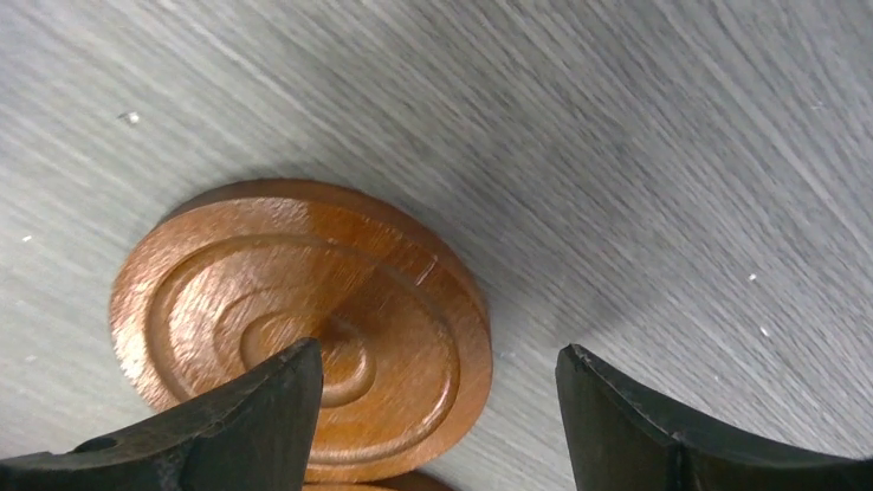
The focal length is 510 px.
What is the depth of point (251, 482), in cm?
9.6
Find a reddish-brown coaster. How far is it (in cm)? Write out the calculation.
Position in the image: (285, 260)
Opposite edges: (138, 244), (483, 405)
Apparent size = sqrt((483 - 138)^2 + (405 - 244)^2) = 381 px
Actual size: about 10.7 cm
Distance = focal length * actual size / apparent size = 510 * 10.7 / 381 = 14.3 cm
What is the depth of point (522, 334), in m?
0.154
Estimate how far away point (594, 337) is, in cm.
15.4
